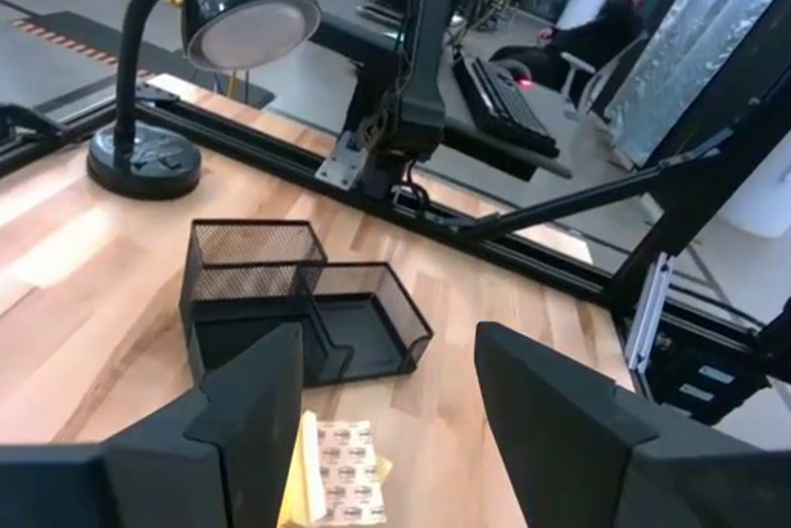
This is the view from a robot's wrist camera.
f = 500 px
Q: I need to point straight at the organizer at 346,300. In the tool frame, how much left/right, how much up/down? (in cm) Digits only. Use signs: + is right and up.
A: (-1.1, -16.7)
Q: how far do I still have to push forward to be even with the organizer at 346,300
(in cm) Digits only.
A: 38.1
